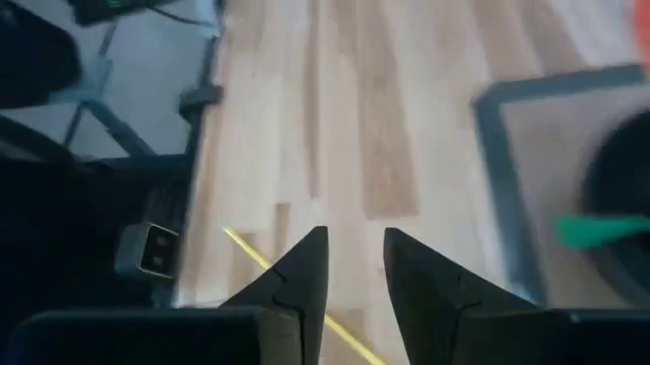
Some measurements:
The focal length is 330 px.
Tell me which of the spot at (234, 184) and the spot at (468, 223) is more distant from the lens. Use a full sentence.
=> Between the spot at (234, 184) and the spot at (468, 223), the object deeper in the scene is the spot at (234, 184).
Distance from camera: which is greater, the spot at (185, 65) or the spot at (532, 283)? Use a full sentence.
=> Of the pair the spot at (185, 65) and the spot at (532, 283), the one farther out is the spot at (185, 65).
Length of the straight line joining the spot at (468, 223) and the spot at (532, 283)? Roughly is fine. Use a full sentence.
=> Measured in 3D, the distance from the spot at (468, 223) to the spot at (532, 283) is 0.06 meters.
